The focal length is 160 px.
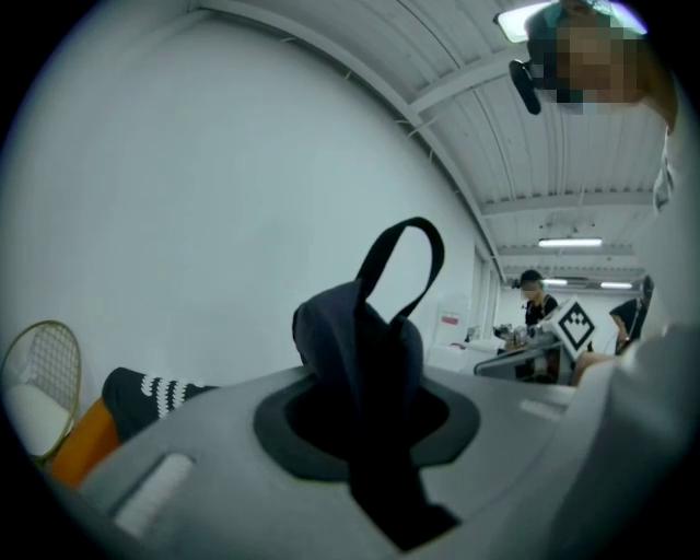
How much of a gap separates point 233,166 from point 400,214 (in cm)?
116.2

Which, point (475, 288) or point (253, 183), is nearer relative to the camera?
point (253, 183)

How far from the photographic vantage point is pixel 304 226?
787 mm

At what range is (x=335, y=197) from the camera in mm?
891

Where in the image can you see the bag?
[361, 351]

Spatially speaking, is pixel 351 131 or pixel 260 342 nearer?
pixel 260 342

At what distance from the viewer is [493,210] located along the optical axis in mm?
2221

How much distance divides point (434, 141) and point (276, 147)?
171.2 centimetres

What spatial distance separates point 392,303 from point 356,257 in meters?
0.459

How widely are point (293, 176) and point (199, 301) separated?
712 mm

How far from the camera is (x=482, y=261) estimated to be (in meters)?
3.791

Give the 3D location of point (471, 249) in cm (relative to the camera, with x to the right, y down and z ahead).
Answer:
(213.9, -51.7, 257.6)

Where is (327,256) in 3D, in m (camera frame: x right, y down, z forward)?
(-0.136, -0.119, 0.873)

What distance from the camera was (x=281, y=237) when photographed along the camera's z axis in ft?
2.360

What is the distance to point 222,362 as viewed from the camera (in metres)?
0.556

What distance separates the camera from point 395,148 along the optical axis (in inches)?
49.34

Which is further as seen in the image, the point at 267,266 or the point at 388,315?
the point at 388,315

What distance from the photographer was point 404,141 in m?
1.345
